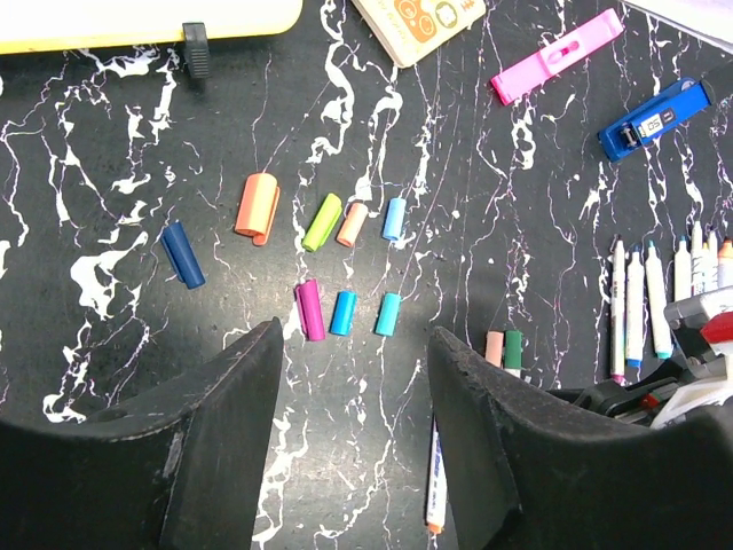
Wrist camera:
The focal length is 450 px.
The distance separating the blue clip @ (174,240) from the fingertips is 17.6 cm.
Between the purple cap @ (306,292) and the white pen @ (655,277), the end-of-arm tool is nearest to the purple cap.
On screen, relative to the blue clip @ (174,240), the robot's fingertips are lower.
